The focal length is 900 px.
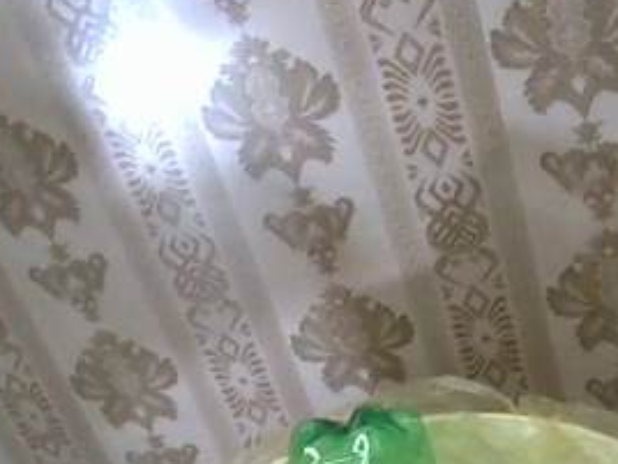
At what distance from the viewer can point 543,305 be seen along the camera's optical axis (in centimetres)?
46.2

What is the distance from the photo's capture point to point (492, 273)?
1.505ft

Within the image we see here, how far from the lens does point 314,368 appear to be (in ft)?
1.657

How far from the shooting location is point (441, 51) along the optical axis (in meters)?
0.411

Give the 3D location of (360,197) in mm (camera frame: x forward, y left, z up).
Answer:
(452, -26, 17)

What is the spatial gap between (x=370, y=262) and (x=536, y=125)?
110 mm

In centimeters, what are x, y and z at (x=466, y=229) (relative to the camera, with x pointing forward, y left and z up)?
(45.0, -7.9, 0.1)

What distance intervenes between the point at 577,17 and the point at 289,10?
0.417ft

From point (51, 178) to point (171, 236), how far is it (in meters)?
0.068

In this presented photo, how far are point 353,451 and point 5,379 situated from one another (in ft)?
0.906

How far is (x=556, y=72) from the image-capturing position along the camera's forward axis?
406 millimetres

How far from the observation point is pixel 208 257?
483 mm

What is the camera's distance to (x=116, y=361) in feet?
1.724

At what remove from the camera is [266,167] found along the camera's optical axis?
453 millimetres

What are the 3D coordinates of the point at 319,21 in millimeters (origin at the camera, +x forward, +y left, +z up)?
(414, -5, 94)

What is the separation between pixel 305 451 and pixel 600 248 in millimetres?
184

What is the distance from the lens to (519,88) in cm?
41.2

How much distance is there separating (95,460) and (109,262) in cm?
14.8
